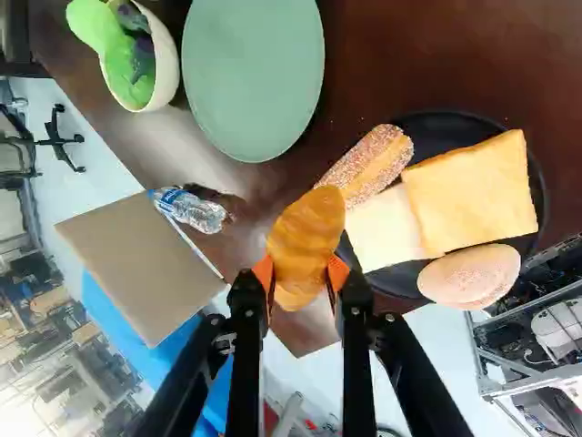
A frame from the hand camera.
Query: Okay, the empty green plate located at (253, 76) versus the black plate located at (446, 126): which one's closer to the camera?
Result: the black plate
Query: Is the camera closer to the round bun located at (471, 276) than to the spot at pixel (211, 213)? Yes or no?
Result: yes
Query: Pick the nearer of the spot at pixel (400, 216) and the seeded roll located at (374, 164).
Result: the seeded roll located at (374, 164)
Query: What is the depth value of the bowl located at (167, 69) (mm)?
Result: 347 mm
